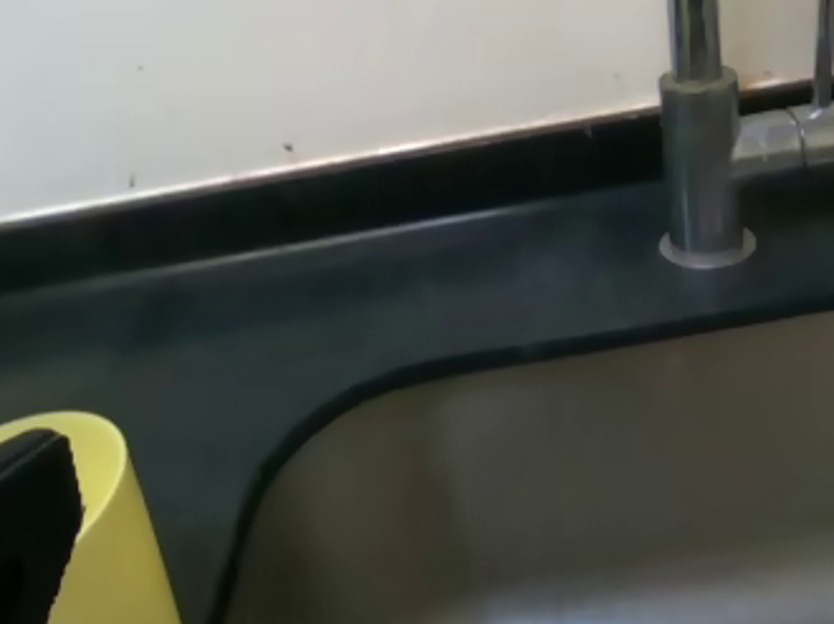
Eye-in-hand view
If the gripper moves 40 centimeters in the direction it points, is it still short of the faucet, or not? (yes/no)

No.

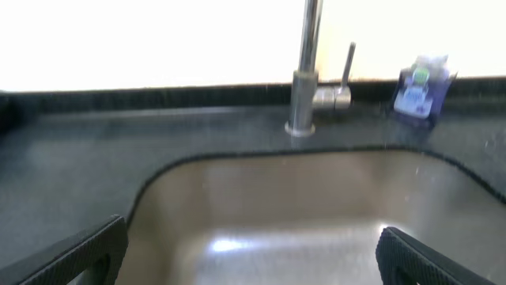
If the gripper moves 50 centimeters in the direction it points, is it still short of the soap bottle, or not? (yes/no)

No.

